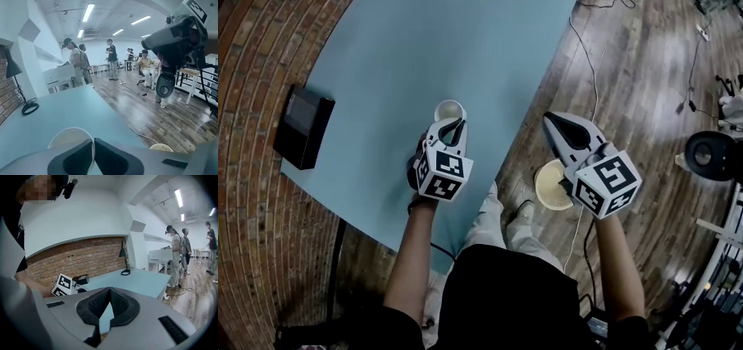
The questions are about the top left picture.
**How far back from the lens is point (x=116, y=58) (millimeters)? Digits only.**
3517

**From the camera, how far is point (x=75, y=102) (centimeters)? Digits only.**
45.8

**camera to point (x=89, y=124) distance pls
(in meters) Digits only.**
0.281

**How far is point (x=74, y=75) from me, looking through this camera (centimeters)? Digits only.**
143.9

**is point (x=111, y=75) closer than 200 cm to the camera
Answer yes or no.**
No.

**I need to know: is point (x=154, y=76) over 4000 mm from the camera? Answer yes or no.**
No.

